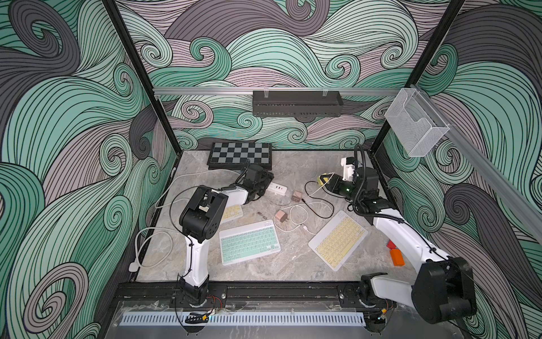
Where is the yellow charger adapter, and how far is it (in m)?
(320, 183), 0.822 m
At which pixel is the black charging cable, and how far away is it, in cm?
(310, 181), 108.6 cm
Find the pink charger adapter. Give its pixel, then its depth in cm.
(281, 215), 94.0 cm
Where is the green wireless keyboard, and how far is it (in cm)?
(245, 242), 88.0 cm
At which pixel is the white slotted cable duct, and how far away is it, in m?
(150, 319), 0.712 m
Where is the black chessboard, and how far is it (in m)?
(221, 156), 1.166 m
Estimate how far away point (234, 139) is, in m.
1.243
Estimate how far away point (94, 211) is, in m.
0.669
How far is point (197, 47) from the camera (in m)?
0.849
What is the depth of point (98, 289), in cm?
68.4
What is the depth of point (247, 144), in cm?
122.6
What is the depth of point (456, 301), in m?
0.409
